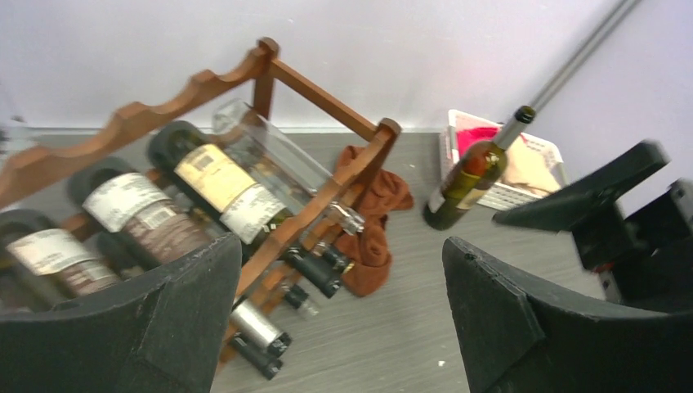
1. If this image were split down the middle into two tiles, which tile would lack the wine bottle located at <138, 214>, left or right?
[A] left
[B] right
[B] right
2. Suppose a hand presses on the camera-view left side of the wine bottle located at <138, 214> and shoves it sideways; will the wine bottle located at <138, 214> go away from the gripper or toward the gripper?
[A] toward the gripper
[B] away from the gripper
[A] toward the gripper
